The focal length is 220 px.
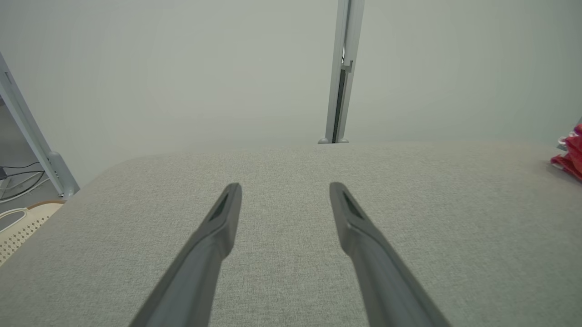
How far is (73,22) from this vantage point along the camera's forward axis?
566 mm

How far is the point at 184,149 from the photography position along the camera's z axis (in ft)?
2.585

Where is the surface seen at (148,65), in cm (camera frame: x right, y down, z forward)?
(-43.0, -31.8, 64.8)

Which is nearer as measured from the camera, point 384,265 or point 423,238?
point 384,265

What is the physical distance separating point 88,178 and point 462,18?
4.569 ft

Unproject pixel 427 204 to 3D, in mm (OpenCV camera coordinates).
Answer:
(185, 45, 299)

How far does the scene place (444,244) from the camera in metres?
0.245

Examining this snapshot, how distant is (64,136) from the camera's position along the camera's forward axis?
0.723 meters

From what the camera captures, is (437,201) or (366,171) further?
(366,171)

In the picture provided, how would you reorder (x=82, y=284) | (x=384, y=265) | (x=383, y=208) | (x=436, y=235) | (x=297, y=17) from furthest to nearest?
(x=297, y=17)
(x=383, y=208)
(x=436, y=235)
(x=82, y=284)
(x=384, y=265)

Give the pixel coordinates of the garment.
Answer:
[570,152]

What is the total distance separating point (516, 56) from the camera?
718mm

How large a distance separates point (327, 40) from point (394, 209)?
1.920ft

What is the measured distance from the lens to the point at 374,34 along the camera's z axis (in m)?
0.661

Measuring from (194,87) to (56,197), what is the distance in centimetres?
70.3

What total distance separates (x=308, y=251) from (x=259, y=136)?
619mm

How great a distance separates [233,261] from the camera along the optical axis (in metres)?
0.228

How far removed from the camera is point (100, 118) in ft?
2.331
